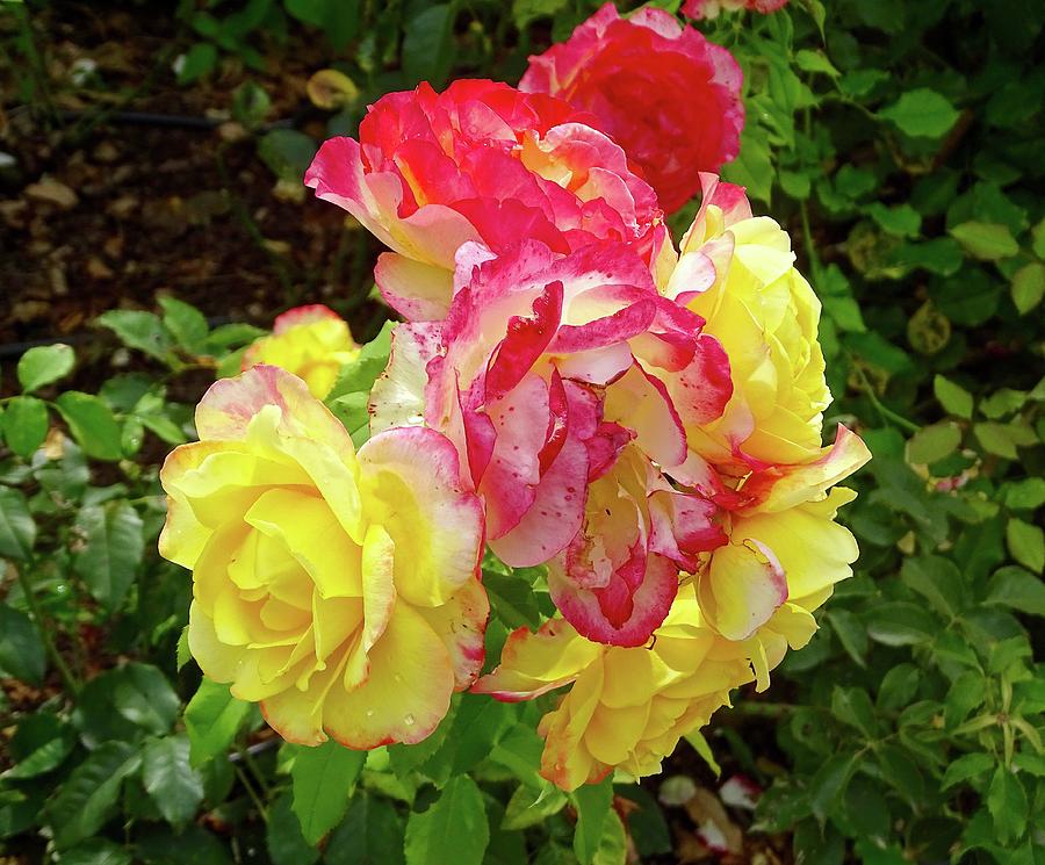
If I drew a straight line from the yellow petal @ (x=395, y=687) to the pink-edged petal @ (x=422, y=511), how long would it be?
[A] 0.029 metres [B] 0.052 metres [C] 0.092 metres
B
From the camera, how far is the pink-edged petal @ (x=422, y=511)?
[A] 0.831 metres [B] 0.415 metres
B
